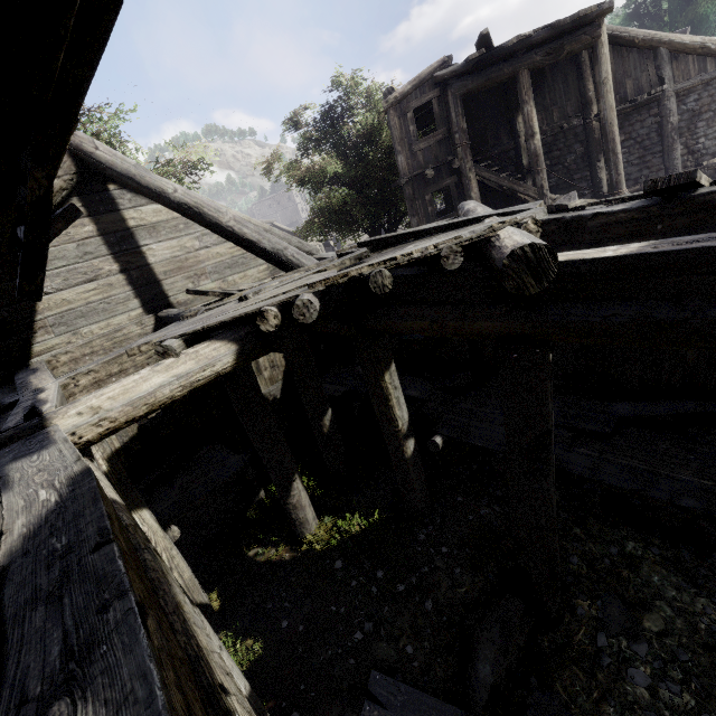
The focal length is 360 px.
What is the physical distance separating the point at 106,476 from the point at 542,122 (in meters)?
17.4

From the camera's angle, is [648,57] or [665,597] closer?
[665,597]

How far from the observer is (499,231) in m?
3.48

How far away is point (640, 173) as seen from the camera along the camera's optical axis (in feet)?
45.1

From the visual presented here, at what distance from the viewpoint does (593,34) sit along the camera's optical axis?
1095 cm

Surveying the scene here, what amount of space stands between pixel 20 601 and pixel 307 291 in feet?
9.36

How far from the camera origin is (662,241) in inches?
114

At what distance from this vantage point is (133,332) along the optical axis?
7.04m

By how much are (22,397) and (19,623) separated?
13.8 ft

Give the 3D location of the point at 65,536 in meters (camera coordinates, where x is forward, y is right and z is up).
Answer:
(1.43, -1.17, -0.71)

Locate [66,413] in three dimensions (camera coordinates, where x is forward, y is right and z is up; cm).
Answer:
(294, -240, -46)

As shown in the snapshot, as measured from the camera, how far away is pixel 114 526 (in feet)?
5.06

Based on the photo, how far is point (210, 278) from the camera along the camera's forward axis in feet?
26.4

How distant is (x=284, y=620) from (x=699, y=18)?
40.0 metres

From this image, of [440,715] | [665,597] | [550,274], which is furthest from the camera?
[665,597]

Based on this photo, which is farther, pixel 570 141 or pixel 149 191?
pixel 570 141

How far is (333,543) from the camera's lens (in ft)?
22.9

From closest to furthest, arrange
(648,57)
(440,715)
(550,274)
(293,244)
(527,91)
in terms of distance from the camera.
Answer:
(550,274) < (440,715) < (293,244) < (527,91) < (648,57)

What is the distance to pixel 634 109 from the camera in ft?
42.9

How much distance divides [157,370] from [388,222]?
21.8 meters

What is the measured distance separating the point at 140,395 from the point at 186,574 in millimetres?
4062

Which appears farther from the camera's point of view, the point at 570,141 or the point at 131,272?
the point at 570,141

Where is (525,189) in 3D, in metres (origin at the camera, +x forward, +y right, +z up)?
(12.86, 6.01, 6.05)
